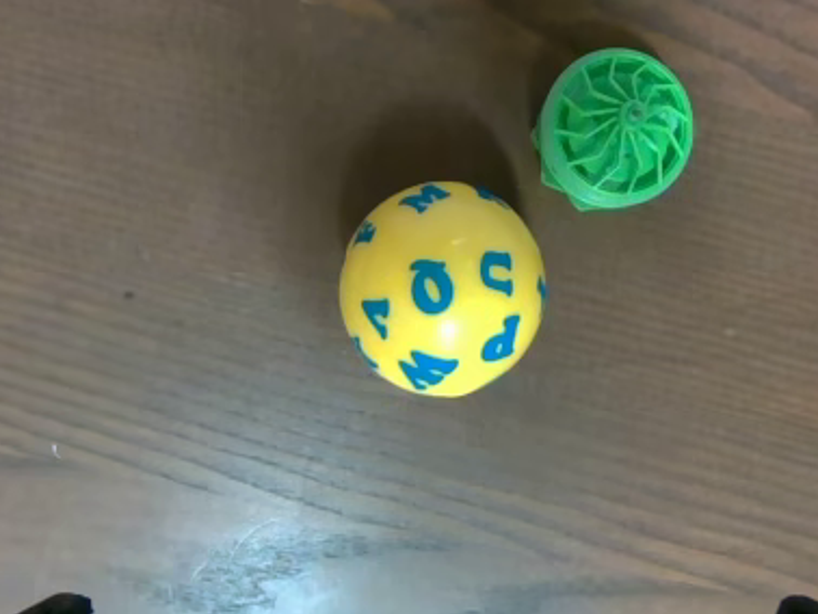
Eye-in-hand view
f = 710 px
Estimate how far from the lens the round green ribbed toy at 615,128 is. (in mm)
~227 millimeters
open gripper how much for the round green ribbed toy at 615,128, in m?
~0.051 meters
